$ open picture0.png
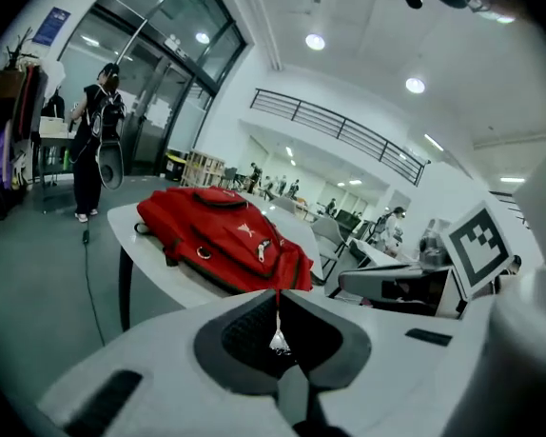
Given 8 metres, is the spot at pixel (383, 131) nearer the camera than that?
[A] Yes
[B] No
A
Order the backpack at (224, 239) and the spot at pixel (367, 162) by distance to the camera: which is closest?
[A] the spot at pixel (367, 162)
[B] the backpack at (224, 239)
B
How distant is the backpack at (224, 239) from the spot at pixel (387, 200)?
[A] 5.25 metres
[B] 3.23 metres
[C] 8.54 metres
A
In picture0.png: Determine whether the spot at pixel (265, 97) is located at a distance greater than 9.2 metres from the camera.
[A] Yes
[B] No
B
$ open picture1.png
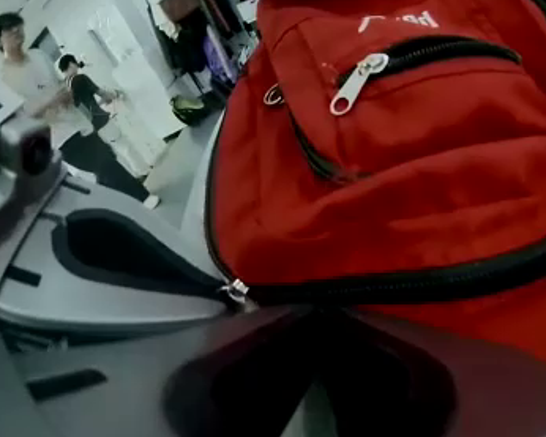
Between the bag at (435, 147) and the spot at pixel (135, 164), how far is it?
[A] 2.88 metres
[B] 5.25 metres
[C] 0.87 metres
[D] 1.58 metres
A
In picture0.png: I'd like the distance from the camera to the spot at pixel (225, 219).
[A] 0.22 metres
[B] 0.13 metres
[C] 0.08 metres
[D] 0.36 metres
D
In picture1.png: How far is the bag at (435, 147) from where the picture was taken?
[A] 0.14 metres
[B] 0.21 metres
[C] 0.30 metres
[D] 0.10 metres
D
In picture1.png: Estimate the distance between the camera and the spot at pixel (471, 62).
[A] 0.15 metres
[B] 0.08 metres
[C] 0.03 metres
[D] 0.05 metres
B
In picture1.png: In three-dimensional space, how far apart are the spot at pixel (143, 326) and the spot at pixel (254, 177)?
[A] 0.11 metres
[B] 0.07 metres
A
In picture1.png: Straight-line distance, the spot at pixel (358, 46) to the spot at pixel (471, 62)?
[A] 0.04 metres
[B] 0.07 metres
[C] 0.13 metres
B
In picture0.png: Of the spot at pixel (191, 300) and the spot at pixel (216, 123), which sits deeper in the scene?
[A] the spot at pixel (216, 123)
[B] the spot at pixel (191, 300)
A
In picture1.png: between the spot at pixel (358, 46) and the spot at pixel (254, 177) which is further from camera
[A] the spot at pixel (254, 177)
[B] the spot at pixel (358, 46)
A
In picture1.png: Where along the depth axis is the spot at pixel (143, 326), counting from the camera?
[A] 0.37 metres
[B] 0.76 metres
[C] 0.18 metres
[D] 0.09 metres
D
